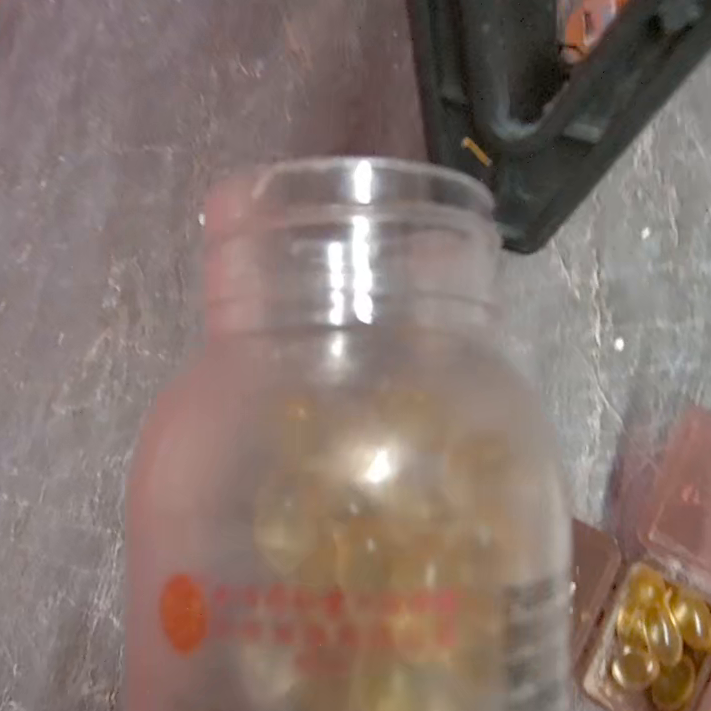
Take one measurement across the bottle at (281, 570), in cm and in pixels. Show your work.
True span ≈ 4.3 cm
Opposite edges: (127, 570), (568, 570)
Span in the image = 568 - 127 = 441 px
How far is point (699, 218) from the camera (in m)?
0.226
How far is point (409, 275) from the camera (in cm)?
6.5
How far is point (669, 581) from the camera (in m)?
0.182
